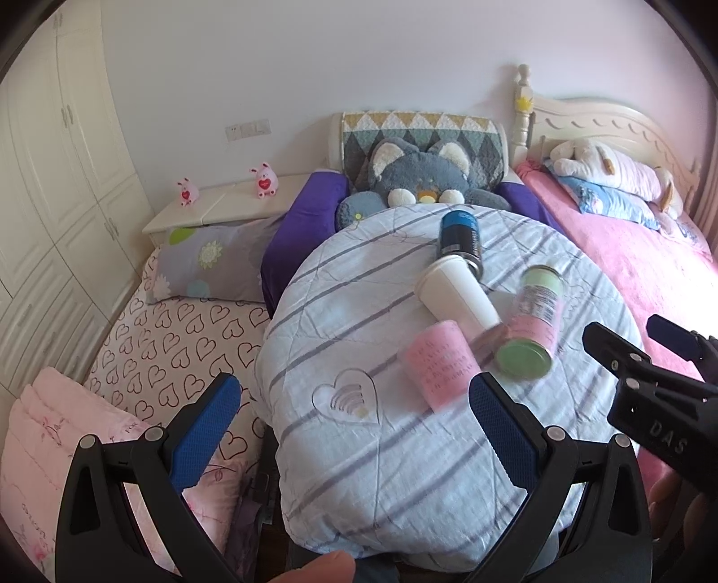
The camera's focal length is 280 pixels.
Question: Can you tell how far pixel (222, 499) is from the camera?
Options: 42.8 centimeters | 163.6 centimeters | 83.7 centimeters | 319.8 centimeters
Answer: 42.8 centimeters

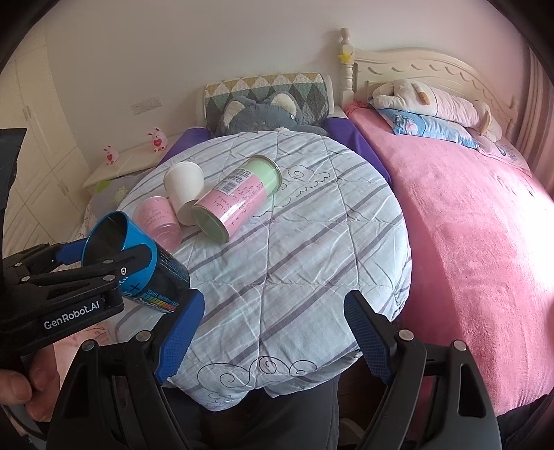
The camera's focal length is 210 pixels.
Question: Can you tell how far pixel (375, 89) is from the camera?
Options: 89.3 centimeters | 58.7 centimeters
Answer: 89.3 centimeters

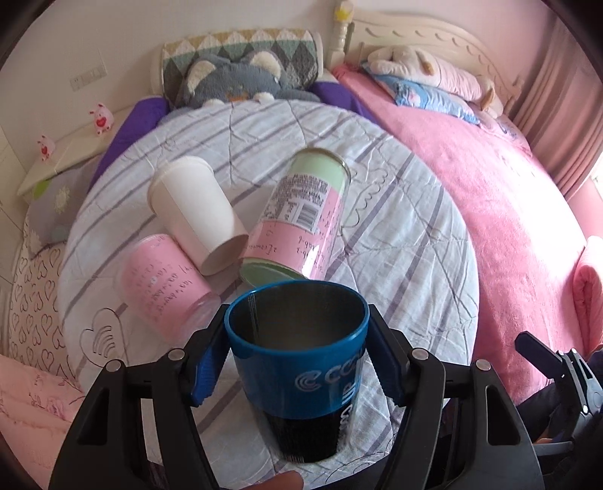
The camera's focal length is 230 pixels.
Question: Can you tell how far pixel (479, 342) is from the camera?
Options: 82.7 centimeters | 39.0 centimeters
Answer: 39.0 centimeters

